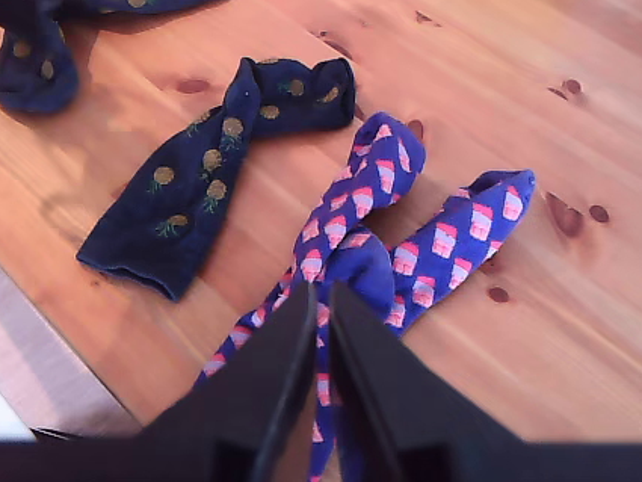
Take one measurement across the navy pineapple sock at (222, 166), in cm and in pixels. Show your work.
True span ≈ 23.0 cm
Endpoints: (119, 274), (323, 62)
Apparent span = √((323 - 119)² + (274 - 62)²) = 294 px
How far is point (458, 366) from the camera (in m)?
0.44
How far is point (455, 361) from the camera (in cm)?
43.9
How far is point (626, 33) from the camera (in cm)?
63.2
